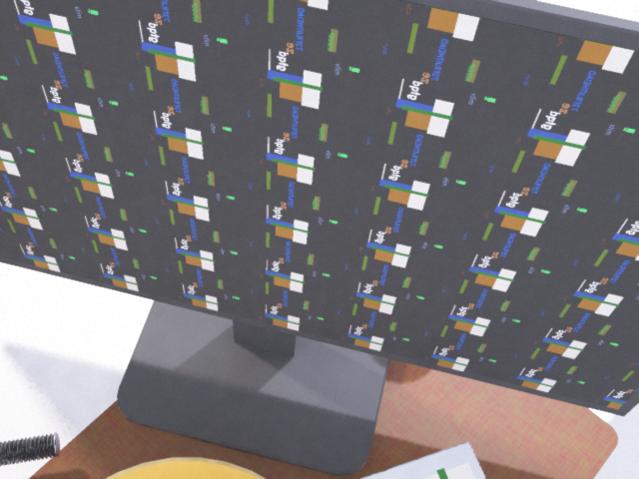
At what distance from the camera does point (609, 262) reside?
47.2 centimetres

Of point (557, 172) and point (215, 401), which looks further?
point (215, 401)

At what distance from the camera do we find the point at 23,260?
2.160 ft

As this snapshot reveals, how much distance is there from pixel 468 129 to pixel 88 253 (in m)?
0.34

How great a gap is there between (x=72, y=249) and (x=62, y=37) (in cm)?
23.5

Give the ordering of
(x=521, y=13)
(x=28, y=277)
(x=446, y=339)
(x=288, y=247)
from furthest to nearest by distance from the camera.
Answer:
(x=28, y=277) → (x=446, y=339) → (x=288, y=247) → (x=521, y=13)

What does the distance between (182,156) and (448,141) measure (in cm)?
16.4

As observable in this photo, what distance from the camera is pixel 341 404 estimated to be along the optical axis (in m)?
0.69

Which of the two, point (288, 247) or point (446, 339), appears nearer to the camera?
point (288, 247)

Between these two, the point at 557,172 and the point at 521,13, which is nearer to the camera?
the point at 521,13

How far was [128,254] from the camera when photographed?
607 mm

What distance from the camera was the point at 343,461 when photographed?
0.67m

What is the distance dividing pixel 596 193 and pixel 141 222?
302 millimetres

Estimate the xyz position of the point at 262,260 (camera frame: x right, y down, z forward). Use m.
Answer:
(-0.040, 0.015, 0.566)

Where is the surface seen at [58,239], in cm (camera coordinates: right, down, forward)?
(-19.7, 0.0, 61.2)

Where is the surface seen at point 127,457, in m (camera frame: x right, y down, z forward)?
(-0.158, 0.180, 0.666)

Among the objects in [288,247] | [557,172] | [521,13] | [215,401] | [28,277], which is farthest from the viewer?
[28,277]

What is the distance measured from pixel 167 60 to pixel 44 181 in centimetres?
17.6

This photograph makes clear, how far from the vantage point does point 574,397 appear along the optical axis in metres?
0.63

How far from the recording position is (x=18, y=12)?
41.6 centimetres

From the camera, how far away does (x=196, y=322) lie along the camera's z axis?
72.4 centimetres

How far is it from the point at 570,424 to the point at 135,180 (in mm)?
433

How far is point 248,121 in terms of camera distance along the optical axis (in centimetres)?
44.4
